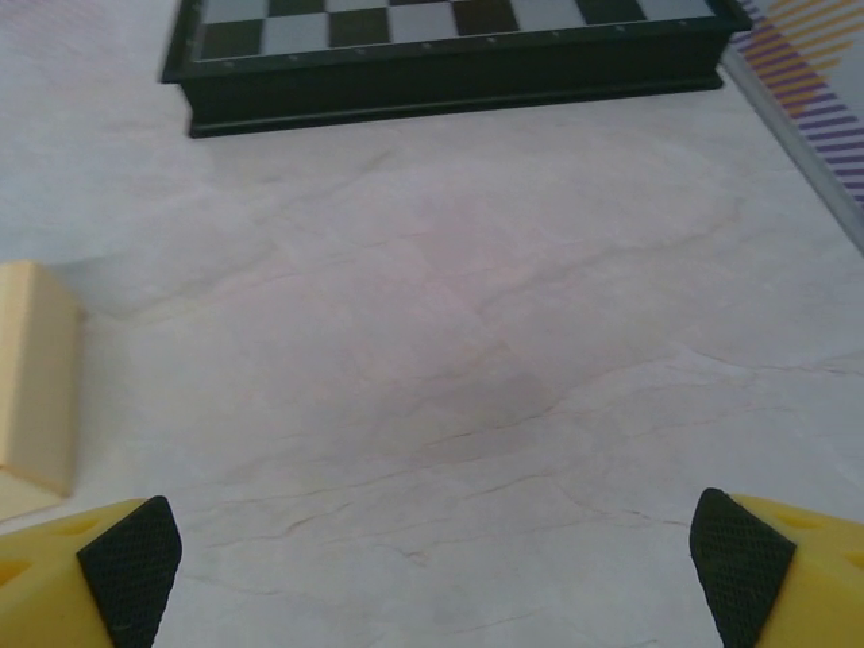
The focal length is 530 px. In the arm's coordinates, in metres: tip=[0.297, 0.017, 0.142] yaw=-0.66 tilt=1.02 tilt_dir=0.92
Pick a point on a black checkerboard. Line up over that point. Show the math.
Black checkerboard: pixel (444, 41)
Going straight down, the gripper lands at: (441, 599)
Error right in the picture ≈ 0.008 m
Error up in the picture ≈ 0.299 m
Picture right, in the arm's axes = (cos(yaw), sin(yaw)) = (cos(-0.66), sin(-0.66)) = (0.790, -0.613)
Picture up, in the arm's axes = (-sin(yaw), cos(yaw)) = (0.613, 0.790)
Move = error right × picture right + error up × picture up = 0.008 × (0.790, -0.613) + 0.299 × (0.613, 0.790) = (0.190, 0.231) m
New position = tip + move = (0.297, 0.017) + (0.190, 0.231) = (0.487, 0.248) m
Distance to move = √(0.190² + 0.231²) = 0.299 m
Already lined up (within 0.02 m)? 0.299 ≥ 0.02, so no
